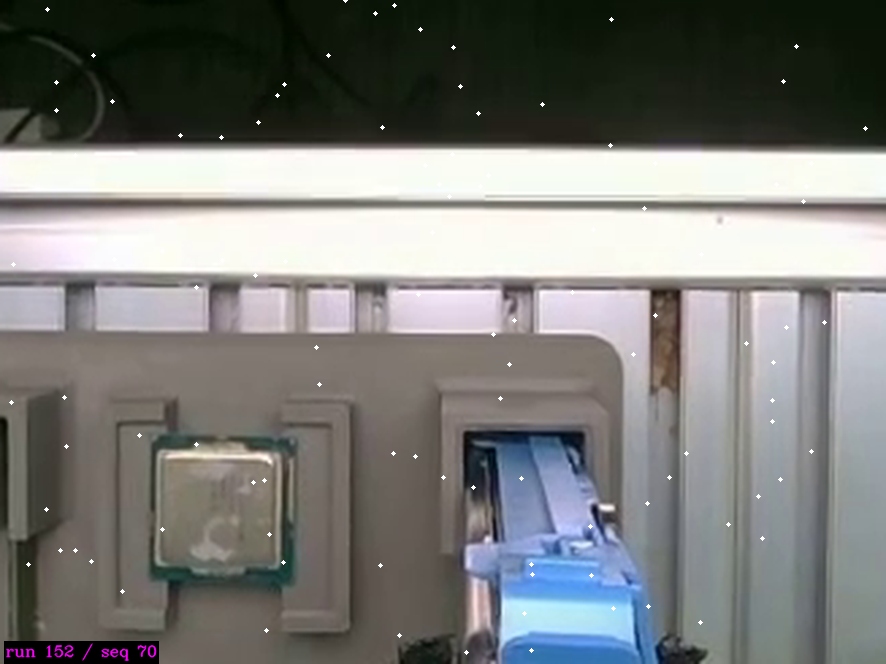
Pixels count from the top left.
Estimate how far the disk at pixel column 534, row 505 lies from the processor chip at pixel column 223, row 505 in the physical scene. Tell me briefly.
Roughly 11.0 cm in a straight line.
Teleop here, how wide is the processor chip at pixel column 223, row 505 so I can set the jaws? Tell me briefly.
Somewhere near 3.7 cm.
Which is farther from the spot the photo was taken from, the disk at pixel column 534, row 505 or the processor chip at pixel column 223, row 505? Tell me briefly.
I'd go with the processor chip.
